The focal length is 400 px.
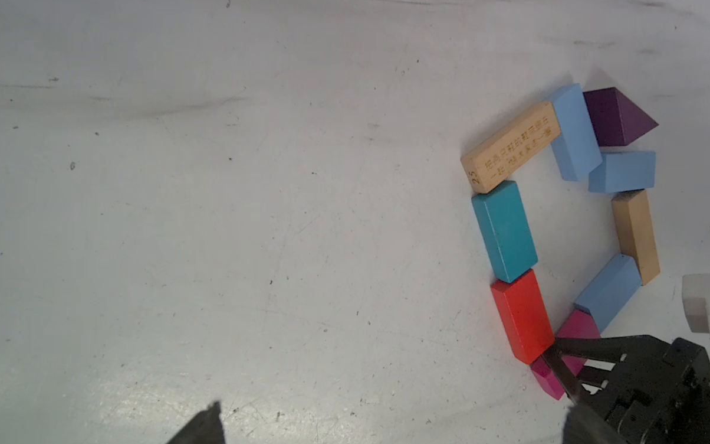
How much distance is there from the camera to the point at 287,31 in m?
0.206

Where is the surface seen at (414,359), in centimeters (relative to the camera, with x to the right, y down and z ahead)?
(4.1, 8.5, 26.9)

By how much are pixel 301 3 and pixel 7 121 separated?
140mm

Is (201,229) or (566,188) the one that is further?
(566,188)

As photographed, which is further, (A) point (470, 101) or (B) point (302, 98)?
(A) point (470, 101)

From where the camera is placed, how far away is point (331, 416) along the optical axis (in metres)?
0.252

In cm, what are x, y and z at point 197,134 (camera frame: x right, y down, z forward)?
(-7.7, -4.1, 19.8)

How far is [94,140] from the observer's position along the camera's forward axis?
0.183 meters

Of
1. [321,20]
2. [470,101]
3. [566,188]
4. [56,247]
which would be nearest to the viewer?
[56,247]

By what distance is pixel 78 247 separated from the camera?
0.188 m

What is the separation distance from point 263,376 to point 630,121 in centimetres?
29.2

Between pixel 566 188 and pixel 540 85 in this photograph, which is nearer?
pixel 540 85

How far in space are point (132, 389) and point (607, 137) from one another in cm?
33.3

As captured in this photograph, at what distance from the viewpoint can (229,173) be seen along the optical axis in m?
0.207

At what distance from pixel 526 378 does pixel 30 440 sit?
1.009 ft

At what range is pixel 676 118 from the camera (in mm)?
339

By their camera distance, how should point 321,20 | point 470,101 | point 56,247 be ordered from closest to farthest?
point 56,247 → point 321,20 → point 470,101

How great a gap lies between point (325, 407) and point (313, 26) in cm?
20.8

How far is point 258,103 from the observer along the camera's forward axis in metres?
0.206

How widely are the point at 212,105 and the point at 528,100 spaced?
0.690ft

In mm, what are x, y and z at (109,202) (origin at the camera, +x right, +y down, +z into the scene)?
(-113, -9, 190)

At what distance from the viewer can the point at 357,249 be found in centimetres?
24.1

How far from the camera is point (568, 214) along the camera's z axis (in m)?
0.305
